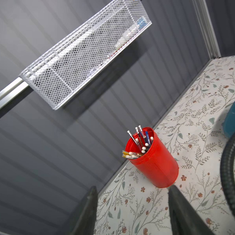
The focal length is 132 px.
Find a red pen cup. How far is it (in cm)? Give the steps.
Pixel: (156, 162)
Endpoints: (141, 172), (165, 147)
Apparent size = √((165 - 141)² + (172 - 147)²) = 35 px
Real size ≈ 9.5 cm
Distance = focal length · real size / apparent size = 132 · 9.5 / 35 = 35.8 cm
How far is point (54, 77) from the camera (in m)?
0.332
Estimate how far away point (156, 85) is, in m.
0.635
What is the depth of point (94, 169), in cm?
56.5
